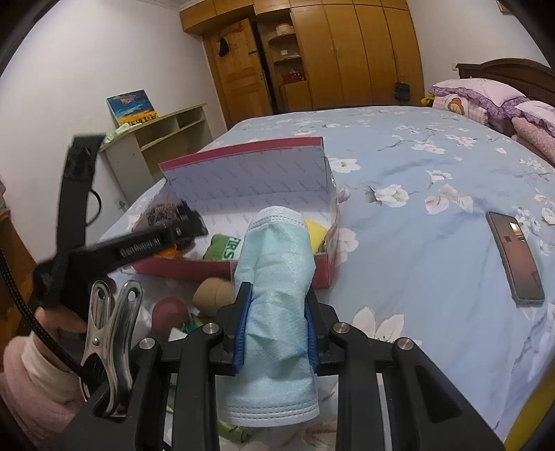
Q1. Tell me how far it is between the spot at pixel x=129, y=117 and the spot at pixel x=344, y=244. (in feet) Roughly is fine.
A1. My estimate is 6 feet.

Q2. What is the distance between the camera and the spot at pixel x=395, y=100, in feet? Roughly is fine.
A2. The spot at pixel x=395, y=100 sits about 7 feet away.

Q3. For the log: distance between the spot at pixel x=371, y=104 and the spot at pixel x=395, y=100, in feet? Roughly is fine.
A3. Roughly 1 foot.

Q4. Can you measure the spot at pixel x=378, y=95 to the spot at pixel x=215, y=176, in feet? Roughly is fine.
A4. I'd say 9 feet.

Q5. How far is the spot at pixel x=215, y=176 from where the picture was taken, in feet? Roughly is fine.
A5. I'd estimate 1 foot.

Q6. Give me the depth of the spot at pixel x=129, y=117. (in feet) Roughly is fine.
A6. Approximately 4 feet.

